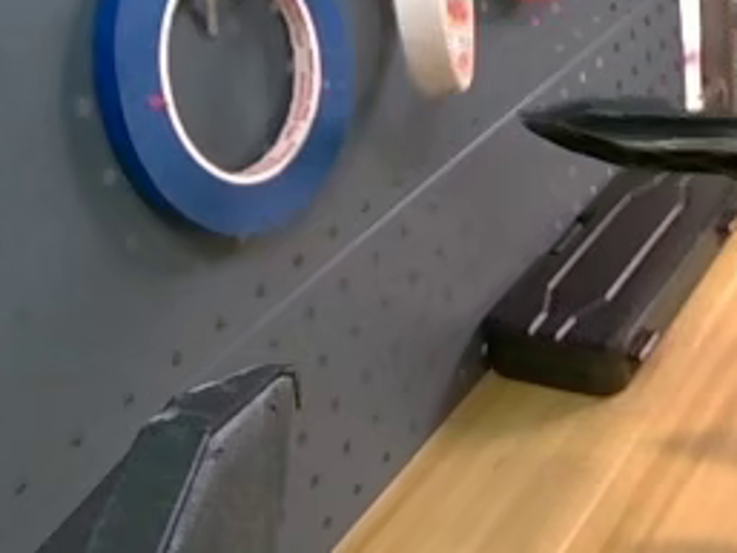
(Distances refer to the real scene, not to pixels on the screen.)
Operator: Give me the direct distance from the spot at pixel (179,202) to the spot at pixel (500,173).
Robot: around 0.245 meters
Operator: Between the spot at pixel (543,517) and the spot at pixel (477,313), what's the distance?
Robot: around 0.132 meters
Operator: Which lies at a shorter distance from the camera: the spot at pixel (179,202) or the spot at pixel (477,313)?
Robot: the spot at pixel (179,202)
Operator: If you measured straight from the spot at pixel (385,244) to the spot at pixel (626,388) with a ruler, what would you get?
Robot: around 0.151 meters
